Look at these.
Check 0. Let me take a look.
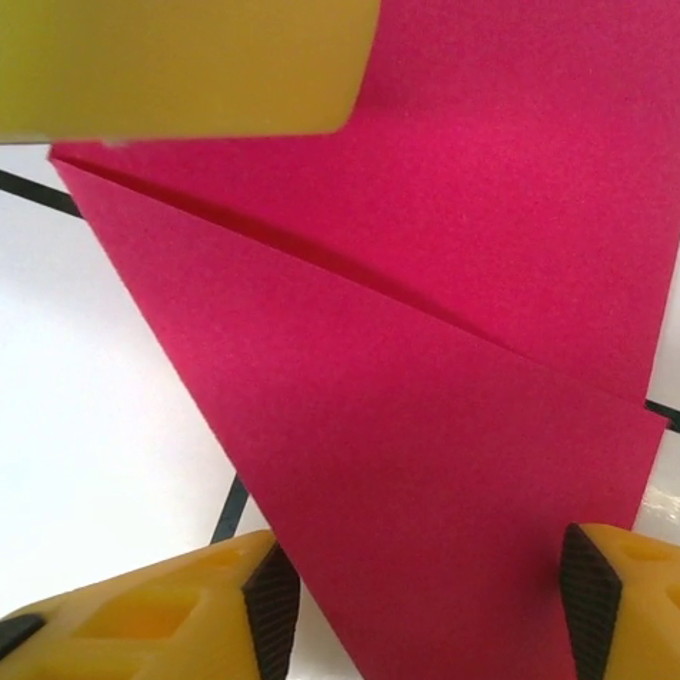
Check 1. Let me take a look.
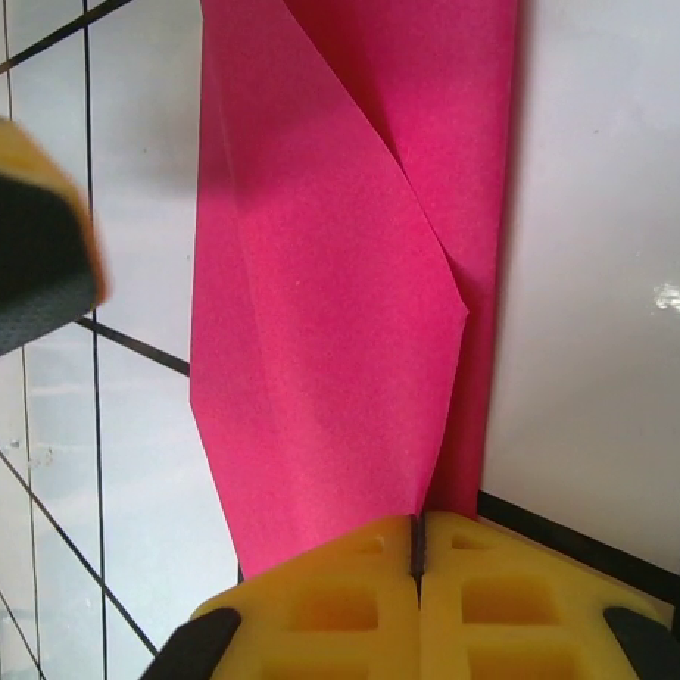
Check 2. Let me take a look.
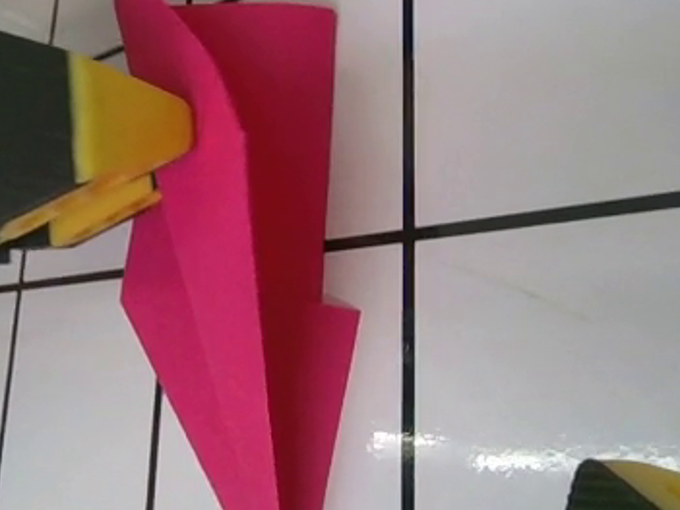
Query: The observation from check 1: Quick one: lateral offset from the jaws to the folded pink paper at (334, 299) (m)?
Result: 0.015 m left.
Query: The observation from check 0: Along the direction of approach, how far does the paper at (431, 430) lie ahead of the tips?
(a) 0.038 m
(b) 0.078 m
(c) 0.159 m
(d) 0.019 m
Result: (d)
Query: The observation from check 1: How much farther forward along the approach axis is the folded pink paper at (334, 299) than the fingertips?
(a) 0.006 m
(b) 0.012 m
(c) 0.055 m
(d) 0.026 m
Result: (d)
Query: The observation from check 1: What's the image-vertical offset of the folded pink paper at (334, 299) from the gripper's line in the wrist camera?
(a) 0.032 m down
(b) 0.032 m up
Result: (b)
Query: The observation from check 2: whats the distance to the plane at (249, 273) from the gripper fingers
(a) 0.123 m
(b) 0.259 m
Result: (a)
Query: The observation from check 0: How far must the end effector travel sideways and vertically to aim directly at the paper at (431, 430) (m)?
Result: 0.000 m right; 0.012 m up.
